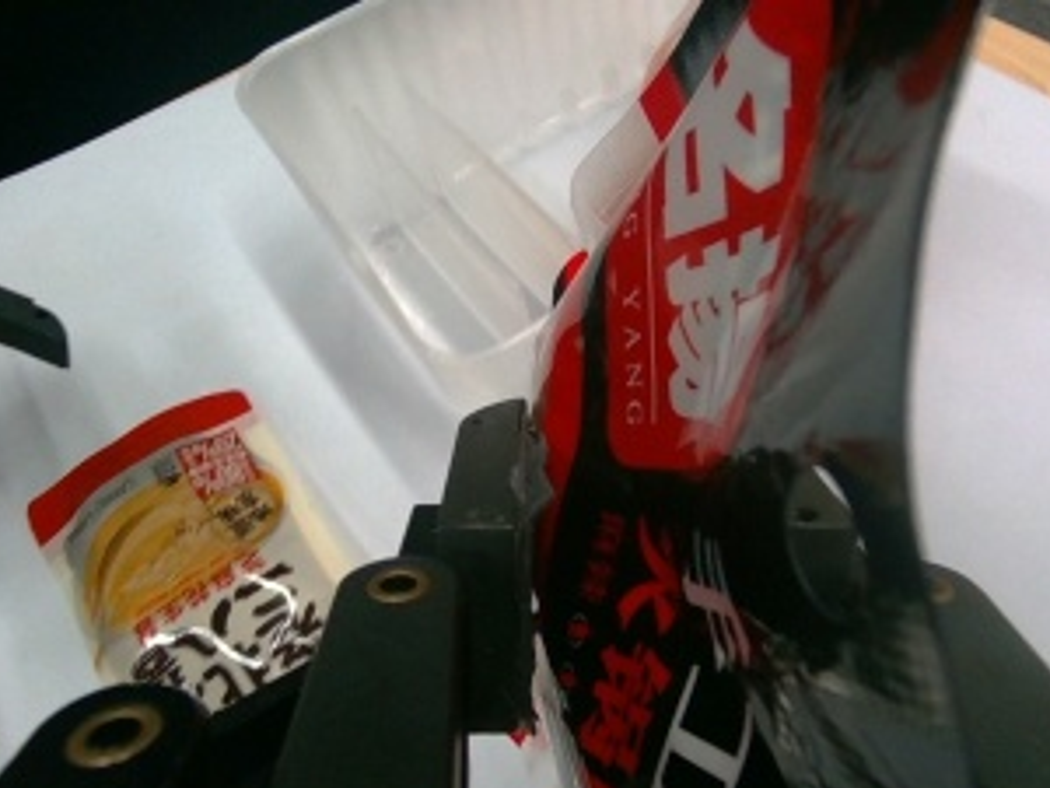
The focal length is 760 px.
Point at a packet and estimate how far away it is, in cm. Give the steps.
Pixel: (194, 569)
Opposite edges: (80, 620), (302, 501)
Size in the image = √((302 − 80)² + (620 − 501)²) = 252 px
Real size ≈ 8.5 cm
Distance from the camera = focal length × real size / size in the image = 760 × 8.5 / 252 = 25.6 cm
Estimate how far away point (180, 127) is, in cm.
42.4
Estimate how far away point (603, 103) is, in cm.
37.8
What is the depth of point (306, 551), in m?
0.265
